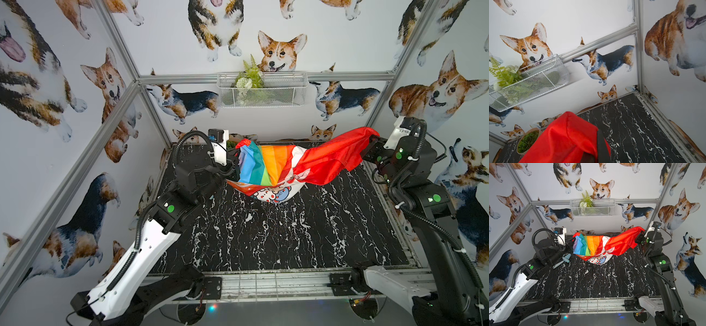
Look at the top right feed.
1. Tell me the distance from the camera to the spot at <574, 67>. In centimeters, please. Round it. Don't use digits.
Fifty-three centimetres
2. What's the distance between the spot at <696, 29> and the spot at <596, 26>, in centimeters? Round it. Don't use digits.
Thirty-five centimetres
3. Is the separation between the spot at <669, 118> and the camera under 110 centimetres? Write 1 for yes and 0 for no.
1
4. Tell me how far into the scene the spot at <596, 26> sits, measured from the camera. In centimeters, please. Round it. Don't use digits.
Forty-three centimetres
